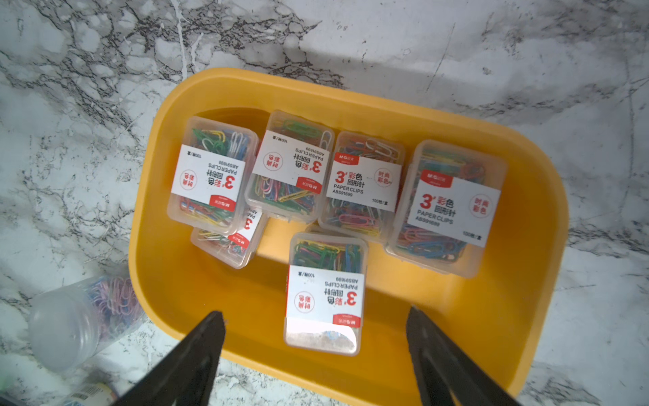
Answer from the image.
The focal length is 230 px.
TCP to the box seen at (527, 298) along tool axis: 3.0 centimetres
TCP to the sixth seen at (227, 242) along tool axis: 8.3 centimetres
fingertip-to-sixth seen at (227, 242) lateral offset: left by 7.1 centimetres
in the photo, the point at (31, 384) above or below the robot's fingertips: below
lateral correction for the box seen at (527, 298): right
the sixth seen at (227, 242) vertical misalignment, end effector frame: down by 2.2 centimetres
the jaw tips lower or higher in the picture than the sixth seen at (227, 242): lower
